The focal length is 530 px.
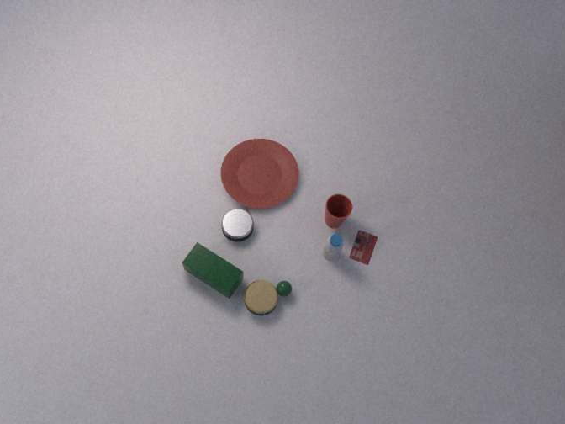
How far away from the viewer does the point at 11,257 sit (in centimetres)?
134.9

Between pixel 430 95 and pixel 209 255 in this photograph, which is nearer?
pixel 209 255

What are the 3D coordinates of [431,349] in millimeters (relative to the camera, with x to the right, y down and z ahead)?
(367, 339, 1323)

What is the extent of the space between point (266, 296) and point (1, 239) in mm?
712

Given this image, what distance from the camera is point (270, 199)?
1.442 m

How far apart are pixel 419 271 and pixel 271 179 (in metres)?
0.466

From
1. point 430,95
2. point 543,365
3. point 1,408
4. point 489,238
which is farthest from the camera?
point 430,95

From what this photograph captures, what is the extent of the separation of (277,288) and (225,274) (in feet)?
0.442

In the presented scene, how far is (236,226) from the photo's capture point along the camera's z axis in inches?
54.35

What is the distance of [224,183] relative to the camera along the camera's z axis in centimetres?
144.7

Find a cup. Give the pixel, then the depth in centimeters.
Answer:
[338,209], 142.9 centimeters

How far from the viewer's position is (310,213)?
56.93 inches

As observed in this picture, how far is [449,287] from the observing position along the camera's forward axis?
54.63 inches

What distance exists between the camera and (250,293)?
1.314 metres

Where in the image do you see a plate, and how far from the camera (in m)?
[259, 173], 1.479 m

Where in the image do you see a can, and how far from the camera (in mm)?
(237, 225), 1383 mm

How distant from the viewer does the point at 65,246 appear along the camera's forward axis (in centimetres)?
136.8

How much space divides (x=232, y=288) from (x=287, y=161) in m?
0.403

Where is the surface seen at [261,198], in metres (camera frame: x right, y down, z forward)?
(-0.059, -0.035, 1.443)

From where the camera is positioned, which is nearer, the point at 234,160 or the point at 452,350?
the point at 452,350
